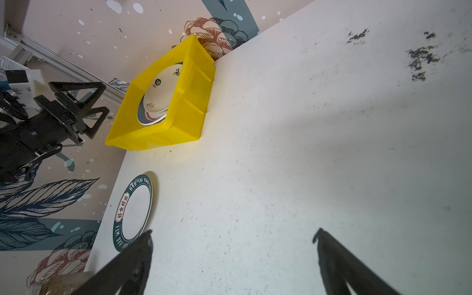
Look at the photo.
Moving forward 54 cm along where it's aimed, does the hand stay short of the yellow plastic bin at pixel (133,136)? No
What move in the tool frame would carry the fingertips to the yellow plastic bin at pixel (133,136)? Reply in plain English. In the end effector's frame, the offset from the fingertips to the yellow plastic bin at pixel (133,136) is 25.1 cm left, 8.2 cm down and 32.0 cm forward.
